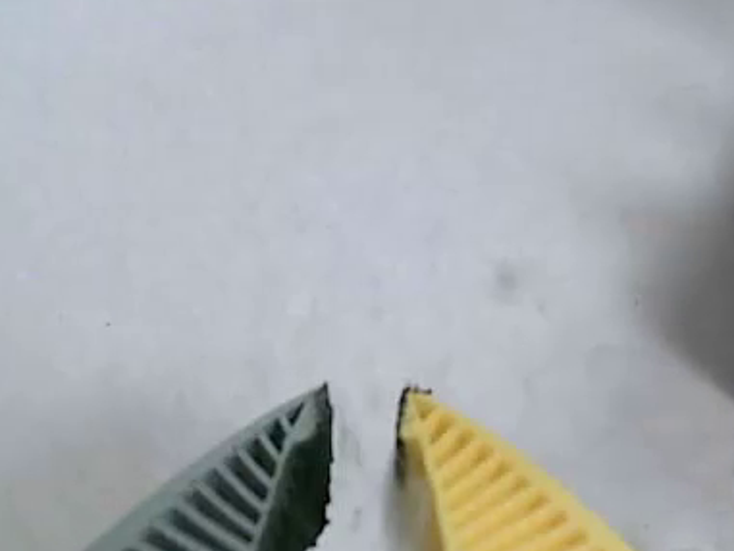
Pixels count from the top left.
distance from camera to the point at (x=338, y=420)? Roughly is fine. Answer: 0.22 meters
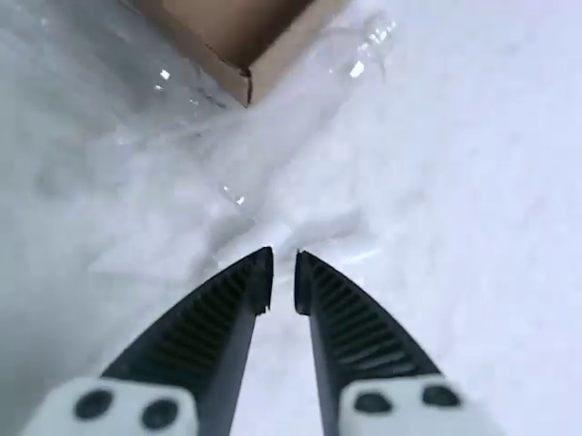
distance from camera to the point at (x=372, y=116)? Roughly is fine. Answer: 0.22 meters
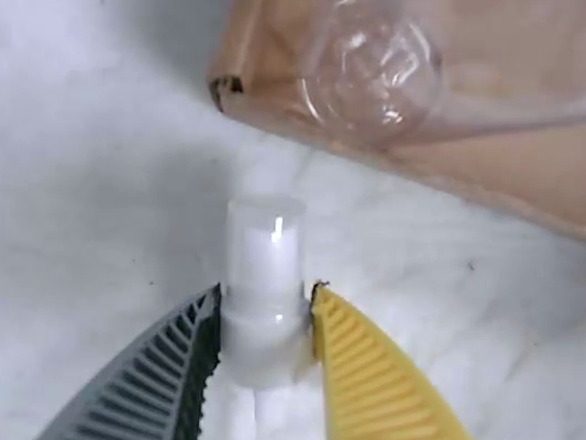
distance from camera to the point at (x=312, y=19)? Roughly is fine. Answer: 0.14 meters
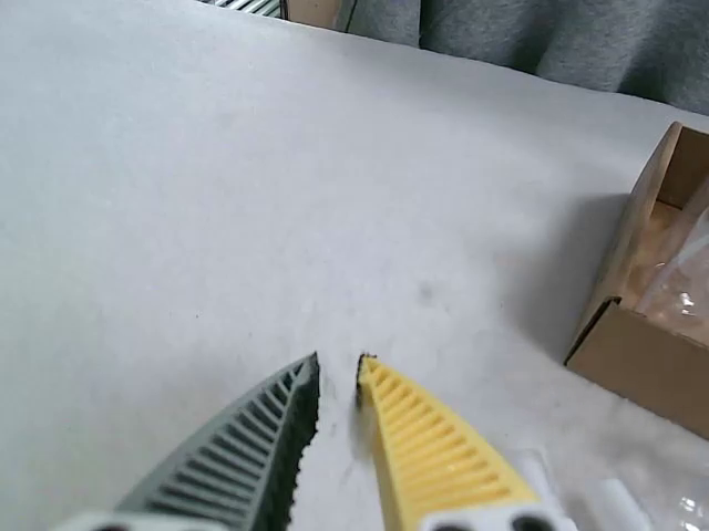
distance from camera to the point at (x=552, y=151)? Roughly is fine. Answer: 0.34 meters
